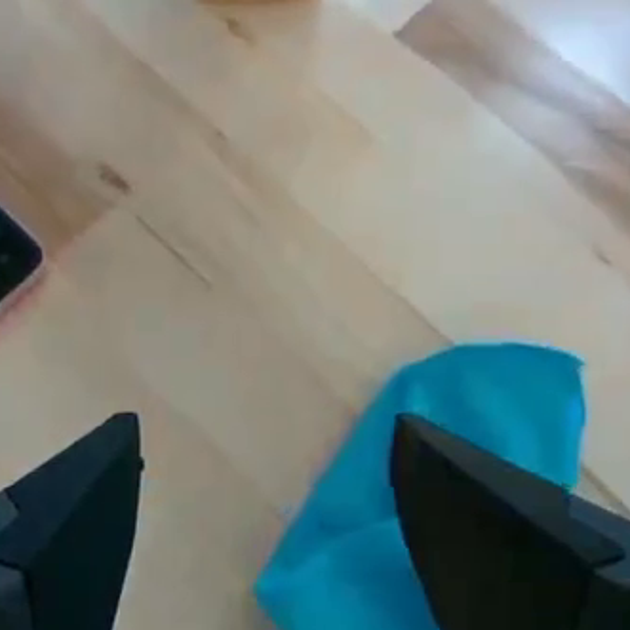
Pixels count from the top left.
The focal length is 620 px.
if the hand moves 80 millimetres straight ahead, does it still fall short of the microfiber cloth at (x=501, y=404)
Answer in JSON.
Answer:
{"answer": true}
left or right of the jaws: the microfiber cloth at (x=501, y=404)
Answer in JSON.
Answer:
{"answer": "right"}
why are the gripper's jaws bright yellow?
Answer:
they aren't yellow, the jaws are black or very dark.
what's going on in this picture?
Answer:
a gripper's two dark jaws are over a light wood surface with a bright blue cloth near the right one, and part of a dark, rounded-corner object shows at the left edge.
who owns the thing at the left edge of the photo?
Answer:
i can't tell who owns it just from a photo.
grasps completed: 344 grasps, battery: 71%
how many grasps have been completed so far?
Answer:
344 grasps have been completed.
